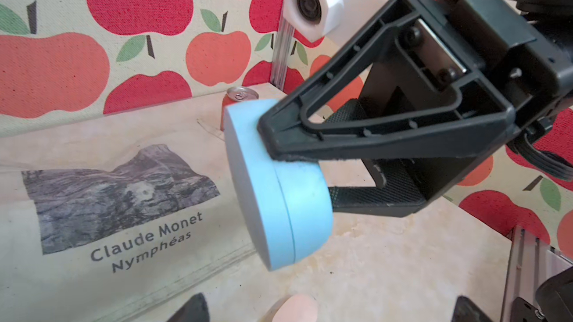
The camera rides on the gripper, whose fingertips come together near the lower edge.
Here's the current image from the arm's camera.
Q1. Would you need to slide right to line up with the light blue charging case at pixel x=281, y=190? Yes or no?
A1. no

Q2. how far is the light blue charging case in front of gripper along the direction its pointing
Answer in mm.
A2. 16 mm

Q3. In the image seen by the wrist camera, must the arm shift upward or downward to aim at the light blue charging case?
A3. up

